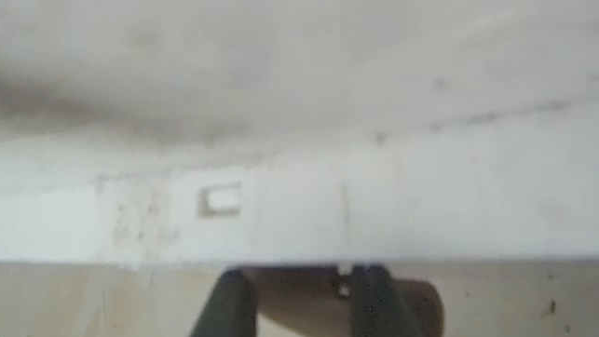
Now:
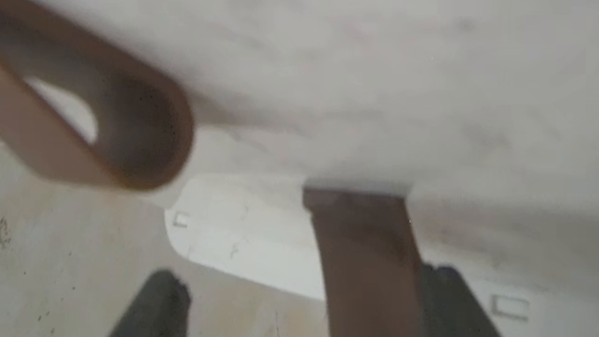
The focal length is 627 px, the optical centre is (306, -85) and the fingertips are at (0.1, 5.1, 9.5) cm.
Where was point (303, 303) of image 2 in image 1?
[127, 274]
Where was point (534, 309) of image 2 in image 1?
[247, 193]
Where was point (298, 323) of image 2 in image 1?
[124, 296]
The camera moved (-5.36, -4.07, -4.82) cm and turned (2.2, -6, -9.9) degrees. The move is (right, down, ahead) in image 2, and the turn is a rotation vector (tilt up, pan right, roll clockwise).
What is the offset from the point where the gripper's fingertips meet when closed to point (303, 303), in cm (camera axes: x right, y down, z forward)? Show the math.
Match in image 1: (127, 274)
Lens distortion: small
Without the rotation = (127, 274) rotated by (-2.2, 6, 9.9) degrees = (133, 265)
Parallax in x = 133 - 303 = -170 px
Pixels from centre = 133 - 306 = -173 px
Depth = (focal length * move right - pixels from centre * move ahead) / parallax = (627 * (-5.36) - (-173) * (-4.82)) / (-170) = (-3360.72 - 833.86) / (-170) = -4194.58 / (-170) = 24.7 cm
Right of the camera ≈ -0.1 cm
Down from the camera ≈ 14.3 cm
From the fingertips = (right, down, depth) - fingertips = (-0.1, 14.3, 24.7) - (0.1, 5.1, 9.5) = (-0.2, 9.2, 15.2) cm
Is that point where the fingertips would close? no
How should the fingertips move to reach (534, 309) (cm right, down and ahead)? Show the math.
Match in image 1: (247, 193)
Lens distortion: small
Without the rotation = (247, 193) rotated by (-2.2, 6, 9.9) degrees = (263, 211)
Parallax in x = 263 - 534 = -271 px
Pixels from centre = 263 - 306 = -43 px
Depth = (focal length * move right - pixels from centre * move ahead) / parallax = (627 * (-5.36) - (-43) * (-4.82)) / (-271) = (-3360.72 - 207.26) / (-271) = -3567.98 / (-271) = 13.2 cm
Right of the camera ≈ 4.8 cm
Down from the camera ≈ 7.7 cm
From the fingertips = (right, down, depth) - fingertips = (4.8, 7.7, 13.2) - (0.1, 5.1, 9.5) = (4.7, 2.6, 3.7) cm
Is that point where the fingertips would close? no
